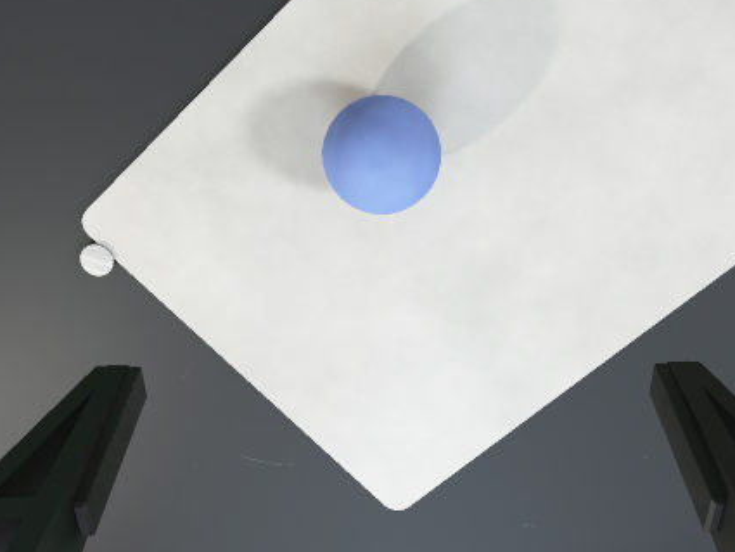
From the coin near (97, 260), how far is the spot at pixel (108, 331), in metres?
About 0.046 m.
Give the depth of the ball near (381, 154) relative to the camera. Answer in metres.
About 0.362 m.
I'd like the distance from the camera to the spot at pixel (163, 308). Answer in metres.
About 0.470 m.
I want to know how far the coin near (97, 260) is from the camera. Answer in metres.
About 0.456 m.
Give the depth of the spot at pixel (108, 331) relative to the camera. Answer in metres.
About 0.479 m.
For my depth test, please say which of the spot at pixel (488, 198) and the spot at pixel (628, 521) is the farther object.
The spot at pixel (628, 521).
